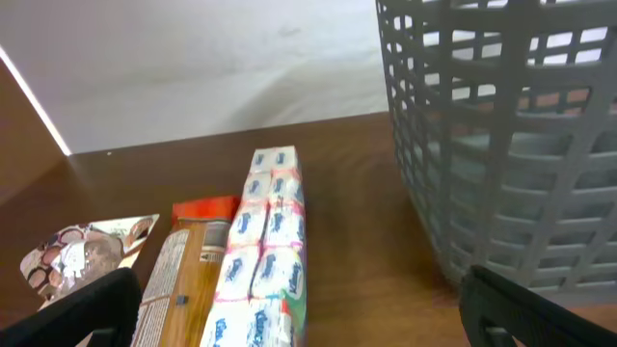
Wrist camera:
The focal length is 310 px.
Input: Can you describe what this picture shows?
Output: My two black gripper fingers are at the bottom edges of a view of a brown wooden surface, with a grey basket on the right and several packaged items on the left, against a pale wall.
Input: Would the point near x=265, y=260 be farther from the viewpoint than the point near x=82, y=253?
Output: No
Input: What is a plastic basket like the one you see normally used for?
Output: It is normally used for holding, storing or carrying things.
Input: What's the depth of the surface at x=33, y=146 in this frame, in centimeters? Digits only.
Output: 61.3
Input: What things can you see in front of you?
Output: I can see a grey plastic basket, a long white pack with blue markings, a brown and red item, and a small packet with a brown and white print, all on a brown surface.
